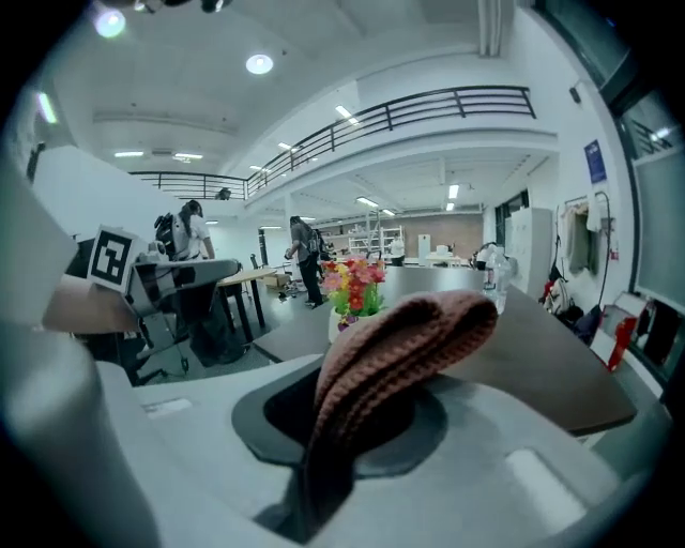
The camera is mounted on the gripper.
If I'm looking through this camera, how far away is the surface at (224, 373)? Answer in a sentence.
Its depth is about 112.3 cm.
